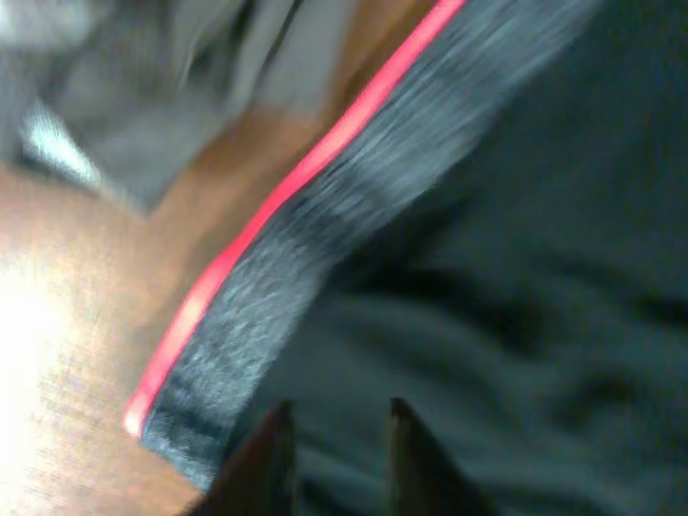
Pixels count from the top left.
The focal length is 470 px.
[request] Which side of the black fabric seen at 568,306 would you tap to send it away from the middle of the picture, right or left?
[reply] Left
[request] Which vertical line of a 3x3 composition grid lies closer to the grey garment seen at 106,108: left or right?
[reply] Left
